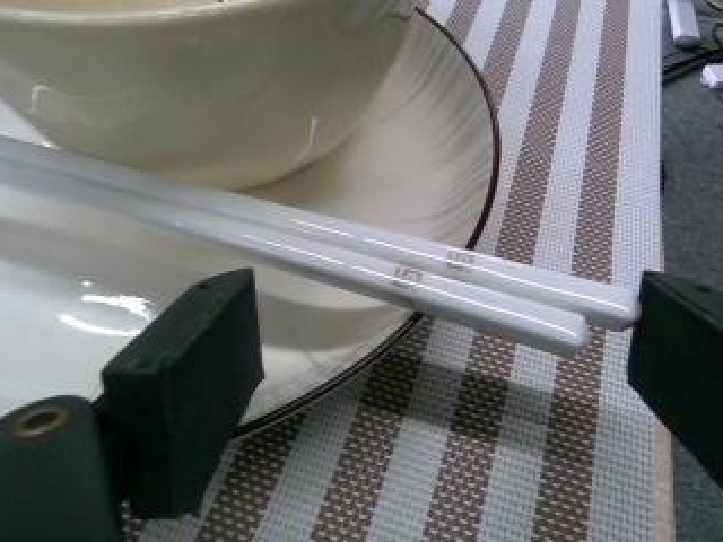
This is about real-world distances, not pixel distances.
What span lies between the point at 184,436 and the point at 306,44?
0.232ft

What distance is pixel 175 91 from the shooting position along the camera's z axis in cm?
9.3

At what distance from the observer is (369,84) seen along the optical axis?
0.12m

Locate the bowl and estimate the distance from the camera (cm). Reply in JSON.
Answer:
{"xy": [150, 80], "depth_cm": 9.0}

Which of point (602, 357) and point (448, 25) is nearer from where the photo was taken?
point (602, 357)

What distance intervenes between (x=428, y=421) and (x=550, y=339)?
43 millimetres

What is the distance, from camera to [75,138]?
0.11 m

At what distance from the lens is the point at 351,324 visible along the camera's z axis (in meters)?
0.12

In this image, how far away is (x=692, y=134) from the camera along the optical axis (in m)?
1.10

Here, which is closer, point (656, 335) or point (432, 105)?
point (656, 335)

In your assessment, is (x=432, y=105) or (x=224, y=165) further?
(x=432, y=105)

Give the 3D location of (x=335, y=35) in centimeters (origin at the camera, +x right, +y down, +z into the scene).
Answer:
(-0.5, -4.6, 9.5)

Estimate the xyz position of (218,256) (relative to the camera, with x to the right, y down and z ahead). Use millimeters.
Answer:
(-38, -4, 134)

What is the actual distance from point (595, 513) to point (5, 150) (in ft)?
0.49

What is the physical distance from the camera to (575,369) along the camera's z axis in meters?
0.12

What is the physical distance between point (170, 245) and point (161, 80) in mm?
60

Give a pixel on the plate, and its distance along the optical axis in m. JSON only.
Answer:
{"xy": [59, 328], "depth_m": 0.127}

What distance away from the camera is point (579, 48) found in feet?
0.67

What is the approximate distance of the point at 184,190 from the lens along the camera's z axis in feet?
0.36
